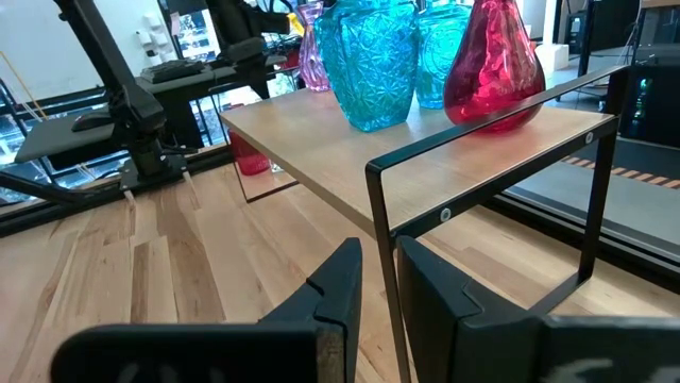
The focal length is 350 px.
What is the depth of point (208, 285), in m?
0.384
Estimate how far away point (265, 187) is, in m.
0.592
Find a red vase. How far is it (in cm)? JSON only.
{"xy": [496, 76], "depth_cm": 22.7}
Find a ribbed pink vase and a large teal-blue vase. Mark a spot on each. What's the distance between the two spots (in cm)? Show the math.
Ribbed pink vase: at (312, 72), depth ≈ 47.6 cm
Large teal-blue vase: at (367, 28), depth ≈ 25.5 cm
Offset across the image ≈ 7.5 cm
Depth offset = 47.6 - 25.5 = 22.1 cm
Distance = √(offset across the image² + depth offset²) = √(7.5² + 22.1²) = 23.3 cm
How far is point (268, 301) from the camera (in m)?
0.346
